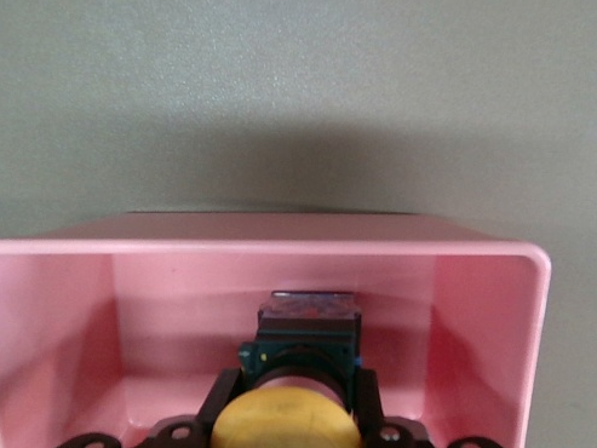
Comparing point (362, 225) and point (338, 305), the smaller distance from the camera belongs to point (362, 225).
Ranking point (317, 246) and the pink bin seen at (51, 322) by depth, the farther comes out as the pink bin seen at (51, 322).
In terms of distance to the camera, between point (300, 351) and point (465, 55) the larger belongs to point (465, 55).
